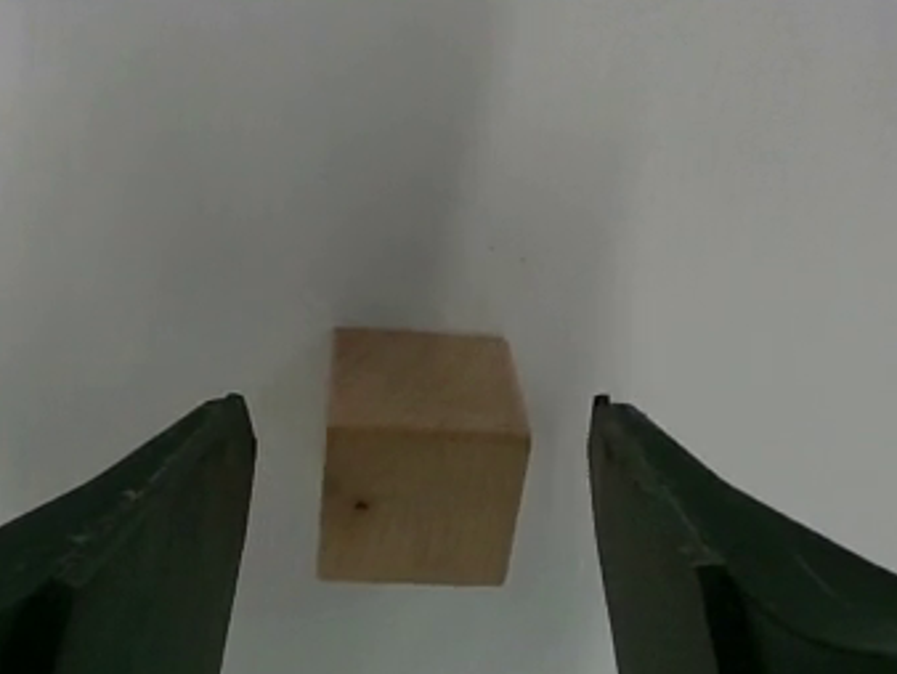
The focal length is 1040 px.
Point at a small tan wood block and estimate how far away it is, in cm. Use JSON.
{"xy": [428, 433], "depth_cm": 14.7}
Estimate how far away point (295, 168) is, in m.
0.161
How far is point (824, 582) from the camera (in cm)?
8.3
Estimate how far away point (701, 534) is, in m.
0.095
